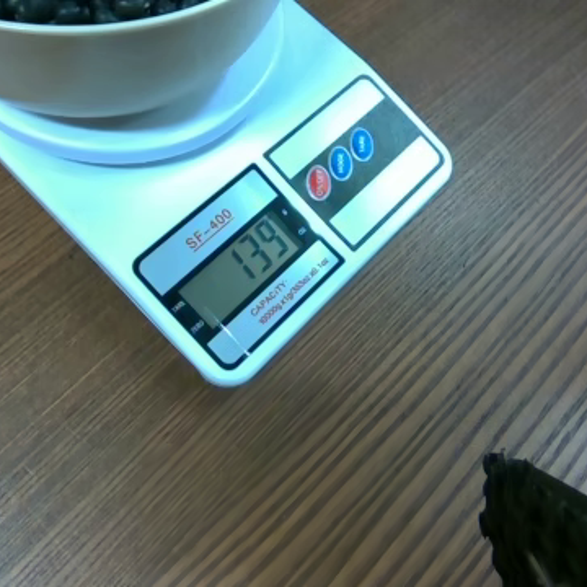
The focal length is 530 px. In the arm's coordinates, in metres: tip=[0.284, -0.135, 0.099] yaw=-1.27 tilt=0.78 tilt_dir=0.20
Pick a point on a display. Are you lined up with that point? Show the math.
Display: at (266, 245)
Going straight down, the gripper lands at: (216, 474)
Gap right in the image ≈ 0.017 m
Gap up in the image ≈ 0.088 m
Image right, in the arm's axes = (cos(yaw), sin(yaw)) = (cos(-1.27), sin(-1.27)) = (0.296, -0.955)
Image up, in the arm's axes = (-sin(yaw), cos(yaw)) = (0.955, 0.296)
Move = gap right × image right + gap up × image up = 0.017 × (0.296, -0.955) + 0.088 × (0.955, 0.296) = (0.089, 0.010) m
Goal = tip + move = (0.284, -0.135) + (0.089, 0.010) = (0.373, -0.125) m
Length of the move = √(0.089² + 0.010²) = 0.090 m
Lined up (within 0.02 m)? 0.090 ≥ 0.02, so no
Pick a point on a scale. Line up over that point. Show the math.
Scale: at (230, 196)
Going straight down, the gripper lands at: (216, 474)
Gap right in the image ≈ 0.002 m
Gap up in the image ≈ 0.107 m
Image right, in the arm's axes = (cos(yaw), sin(yaw)) = (cos(-1.27), sin(-1.27)) = (0.296, -0.955)
Image up, in the arm's axes = (-sin(yaw), cos(yaw)) = (0.955, 0.296)
Move = gap right × image right + gap up × image up = 0.002 × (0.296, -0.955) + 0.107 × (0.955, 0.296) = (0.103, 0.030) m
Goal = tip + move = (0.284, -0.135) + (0.103, 0.030) = (0.387, -0.105) m
Length of the move = √(0.103² + 0.030²) = 0.107 m
Lined up already (within 0.02 m)? 0.107 ≥ 0.02, so no
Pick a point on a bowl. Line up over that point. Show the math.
Bowl: at (70, 70)
Going straight down, the gripper lands at: (216, 474)
Gap right in the image ≈ -0.048 m
Gap up in the image ≈ 0.106 m
Image right, in the arm's axes = (cos(yaw), sin(yaw)) = (cos(-1.27), sin(-1.27)) = (0.296, -0.955)
Image up, in the arm's axes = (-sin(yaw), cos(yaw)) = (0.955, 0.296)
Move = gap right × image right + gap up × image up = -0.048 × (0.296, -0.955) + 0.106 × (0.955, 0.296) = (0.087, 0.077) m
Goal = tip + move = (0.284, -0.135) + (0.087, 0.077) = (0.371, -0.058) m
Length of the move = √(0.087² + 0.077²) = 0.116 m
Lined up already (within 0.02 m)? 0.116 ≥ 0.02, so no
